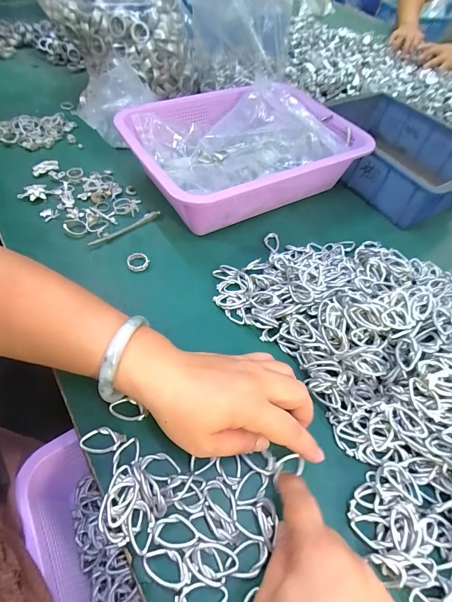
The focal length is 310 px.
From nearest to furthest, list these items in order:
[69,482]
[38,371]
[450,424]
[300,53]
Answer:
[450,424]
[69,482]
[38,371]
[300,53]

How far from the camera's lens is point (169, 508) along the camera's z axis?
229 mm

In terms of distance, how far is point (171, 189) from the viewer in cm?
32.6

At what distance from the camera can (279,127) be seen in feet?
1.457

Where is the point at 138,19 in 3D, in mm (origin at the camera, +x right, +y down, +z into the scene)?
(-130, -419, 463)

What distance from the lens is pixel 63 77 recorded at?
0.654 meters

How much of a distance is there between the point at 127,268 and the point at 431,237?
42.2cm

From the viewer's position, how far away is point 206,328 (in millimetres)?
329

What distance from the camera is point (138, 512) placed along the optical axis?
22.8 cm

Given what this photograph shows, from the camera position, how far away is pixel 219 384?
0.218 m

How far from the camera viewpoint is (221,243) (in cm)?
40.1

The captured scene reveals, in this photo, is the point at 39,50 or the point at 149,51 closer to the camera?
the point at 149,51

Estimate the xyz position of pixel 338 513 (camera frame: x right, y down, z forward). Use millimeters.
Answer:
(85, 161, 239)

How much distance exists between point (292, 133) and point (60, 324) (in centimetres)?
39.4

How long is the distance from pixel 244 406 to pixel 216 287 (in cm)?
17.0

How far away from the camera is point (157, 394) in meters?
0.219

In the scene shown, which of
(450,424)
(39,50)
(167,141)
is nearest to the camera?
(450,424)

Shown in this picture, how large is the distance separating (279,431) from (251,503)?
2.74 inches

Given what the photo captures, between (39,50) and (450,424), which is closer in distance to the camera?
(450,424)

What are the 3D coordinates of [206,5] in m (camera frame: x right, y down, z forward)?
(-0.030, -0.453, 0.480)

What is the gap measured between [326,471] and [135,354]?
0.181 m

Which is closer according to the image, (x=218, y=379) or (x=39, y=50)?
(x=218, y=379)

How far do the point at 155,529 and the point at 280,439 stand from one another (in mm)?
109
